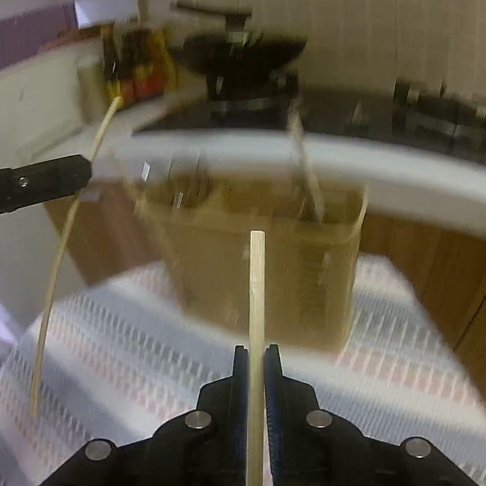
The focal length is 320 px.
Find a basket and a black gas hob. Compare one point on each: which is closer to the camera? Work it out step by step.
Basket: at (201, 239), depth ≈ 24.7 cm
Black gas hob: at (423, 122), depth ≈ 45.7 cm
Depths: 24.7 < 45.7
Closer: basket
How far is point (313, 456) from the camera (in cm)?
7.1
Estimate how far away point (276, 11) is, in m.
0.67
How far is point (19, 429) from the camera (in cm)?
26.1
